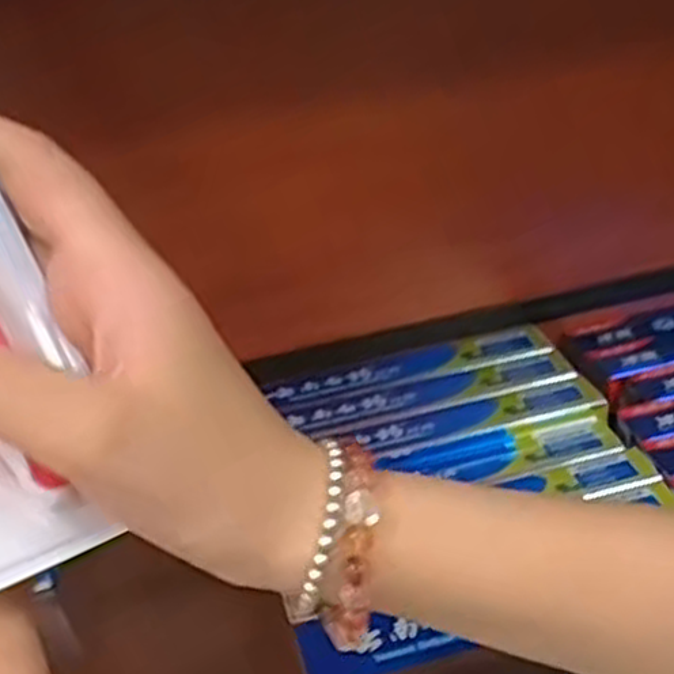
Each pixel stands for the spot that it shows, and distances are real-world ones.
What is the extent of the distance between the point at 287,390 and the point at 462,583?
346 millimetres

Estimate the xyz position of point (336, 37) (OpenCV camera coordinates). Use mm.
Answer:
(4, -163, 596)

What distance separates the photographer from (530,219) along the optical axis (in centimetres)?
63.2

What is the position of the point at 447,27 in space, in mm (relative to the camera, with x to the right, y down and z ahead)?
(65, -169, 586)

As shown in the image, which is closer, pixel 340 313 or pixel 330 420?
pixel 330 420

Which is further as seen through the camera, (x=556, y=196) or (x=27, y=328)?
(x=556, y=196)

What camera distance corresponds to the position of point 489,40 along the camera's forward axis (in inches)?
23.34

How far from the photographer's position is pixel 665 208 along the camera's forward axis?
0.634 m

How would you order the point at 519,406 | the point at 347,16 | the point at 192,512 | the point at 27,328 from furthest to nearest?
the point at 347,16
the point at 519,406
the point at 27,328
the point at 192,512

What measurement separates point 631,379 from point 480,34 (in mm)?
211

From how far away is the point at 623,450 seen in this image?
0.484 meters

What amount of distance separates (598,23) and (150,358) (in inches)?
16.89

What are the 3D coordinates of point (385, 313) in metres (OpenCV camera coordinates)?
(0.032, -0.014, 0.644)

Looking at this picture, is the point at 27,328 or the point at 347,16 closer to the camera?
the point at 27,328

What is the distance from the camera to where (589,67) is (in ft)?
1.972

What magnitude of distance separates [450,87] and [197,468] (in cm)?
40.8

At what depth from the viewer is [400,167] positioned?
0.619 meters

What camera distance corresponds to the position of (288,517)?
0.849 feet

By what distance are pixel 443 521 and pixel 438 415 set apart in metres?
0.269

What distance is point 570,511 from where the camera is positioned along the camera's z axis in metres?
0.285

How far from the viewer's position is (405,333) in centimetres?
65.0

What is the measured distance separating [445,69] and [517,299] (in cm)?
14.5

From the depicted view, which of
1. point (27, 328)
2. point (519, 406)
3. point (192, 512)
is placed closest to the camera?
point (192, 512)
